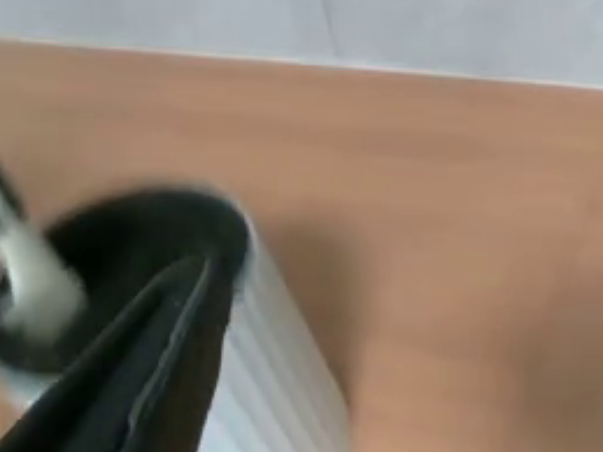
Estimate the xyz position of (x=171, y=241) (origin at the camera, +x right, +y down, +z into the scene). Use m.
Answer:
(-0.066, 0.009, 0.428)

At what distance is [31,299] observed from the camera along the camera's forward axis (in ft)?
1.341

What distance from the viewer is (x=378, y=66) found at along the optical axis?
793 millimetres

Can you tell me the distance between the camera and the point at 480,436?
50.6cm

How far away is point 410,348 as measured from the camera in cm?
57.1

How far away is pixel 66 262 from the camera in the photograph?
17.29 inches

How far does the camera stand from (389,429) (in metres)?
0.532

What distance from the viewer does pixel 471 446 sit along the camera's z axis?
19.83 inches

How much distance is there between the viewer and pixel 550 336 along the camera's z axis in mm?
537

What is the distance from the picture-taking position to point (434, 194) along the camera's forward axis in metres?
0.663
